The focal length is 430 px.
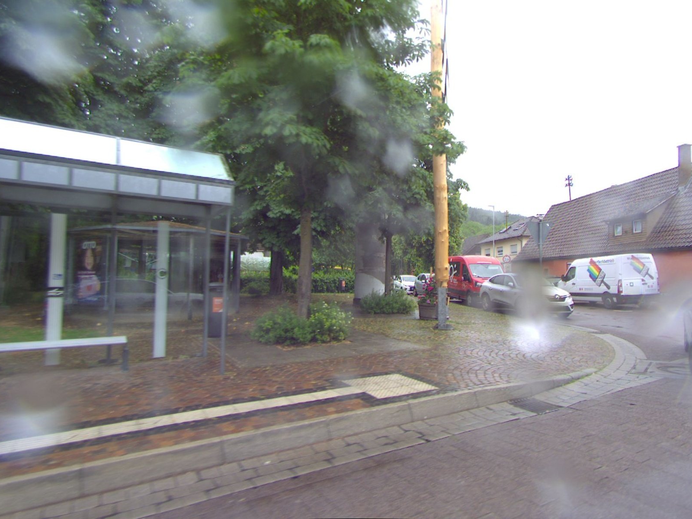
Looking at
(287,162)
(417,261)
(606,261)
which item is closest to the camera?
(287,162)

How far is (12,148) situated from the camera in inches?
187

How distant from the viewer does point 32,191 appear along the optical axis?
20.2 ft

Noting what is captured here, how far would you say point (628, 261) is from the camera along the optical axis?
19158mm

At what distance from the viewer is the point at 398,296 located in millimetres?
14731

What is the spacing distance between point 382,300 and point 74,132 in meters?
10.4

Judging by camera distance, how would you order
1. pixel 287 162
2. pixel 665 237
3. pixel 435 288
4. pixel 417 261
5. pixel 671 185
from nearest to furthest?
pixel 287 162, pixel 435 288, pixel 665 237, pixel 671 185, pixel 417 261

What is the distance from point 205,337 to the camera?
8.74m

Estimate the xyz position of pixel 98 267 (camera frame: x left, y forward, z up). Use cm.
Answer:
(369, 649, -11)

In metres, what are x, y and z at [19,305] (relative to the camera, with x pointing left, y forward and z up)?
(10.13, 13.57, -1.37)

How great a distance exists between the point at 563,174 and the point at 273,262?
29.4 m

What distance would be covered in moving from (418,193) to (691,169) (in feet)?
68.0

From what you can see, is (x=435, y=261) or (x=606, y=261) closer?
(x=435, y=261)

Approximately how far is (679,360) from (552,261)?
26.5 meters

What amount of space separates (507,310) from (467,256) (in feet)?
17.7

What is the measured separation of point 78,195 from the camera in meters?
6.43

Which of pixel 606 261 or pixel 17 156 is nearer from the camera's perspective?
pixel 17 156

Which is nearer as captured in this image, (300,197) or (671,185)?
(300,197)

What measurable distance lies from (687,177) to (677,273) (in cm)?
628

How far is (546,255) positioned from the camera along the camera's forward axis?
32358 millimetres

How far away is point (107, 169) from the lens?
16.9 feet

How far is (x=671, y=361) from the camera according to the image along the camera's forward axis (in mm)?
6956

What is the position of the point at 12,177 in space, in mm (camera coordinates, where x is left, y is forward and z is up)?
(3625, 4770, 856)
